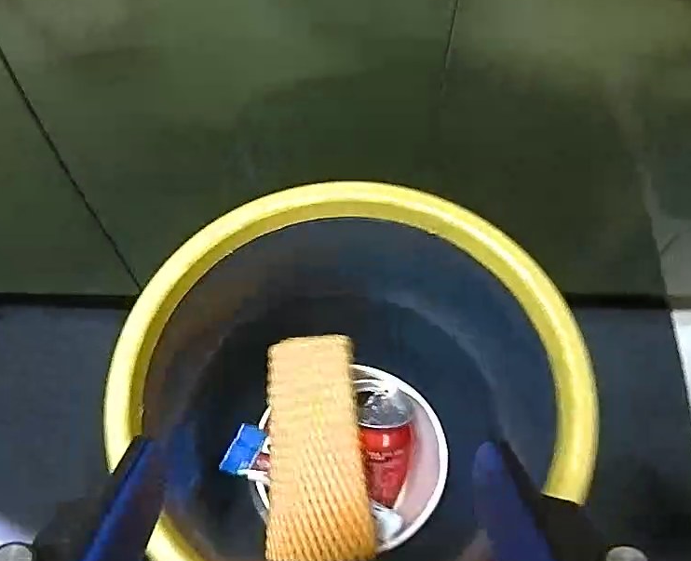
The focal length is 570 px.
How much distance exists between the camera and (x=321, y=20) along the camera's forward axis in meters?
0.43

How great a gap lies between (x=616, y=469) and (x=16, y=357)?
1.10m

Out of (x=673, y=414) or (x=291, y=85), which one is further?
(x=673, y=414)

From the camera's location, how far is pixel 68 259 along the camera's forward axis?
0.80 metres

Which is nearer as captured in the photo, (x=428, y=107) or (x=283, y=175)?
(x=428, y=107)

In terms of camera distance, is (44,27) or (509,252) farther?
(44,27)

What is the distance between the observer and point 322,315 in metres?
0.38

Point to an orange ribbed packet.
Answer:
[313,450]

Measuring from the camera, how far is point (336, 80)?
1.643 ft

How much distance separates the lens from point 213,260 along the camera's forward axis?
11.53 inches

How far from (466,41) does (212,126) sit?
261 mm

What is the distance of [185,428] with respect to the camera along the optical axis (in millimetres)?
303

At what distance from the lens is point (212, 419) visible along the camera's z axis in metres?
0.33

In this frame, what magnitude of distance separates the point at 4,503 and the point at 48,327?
33.7 centimetres

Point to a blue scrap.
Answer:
[242,447]

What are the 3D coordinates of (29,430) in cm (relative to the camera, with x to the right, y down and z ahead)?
(-55.5, 26.1, 87.4)

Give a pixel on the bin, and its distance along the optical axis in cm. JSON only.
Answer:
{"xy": [575, 384], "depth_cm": 25.9}

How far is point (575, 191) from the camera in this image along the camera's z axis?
0.66 m

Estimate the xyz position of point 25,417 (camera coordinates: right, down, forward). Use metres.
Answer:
(-0.567, 0.240, 0.884)

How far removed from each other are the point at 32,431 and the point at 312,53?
805 mm

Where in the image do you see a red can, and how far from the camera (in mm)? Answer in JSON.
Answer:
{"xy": [386, 455], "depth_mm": 378}
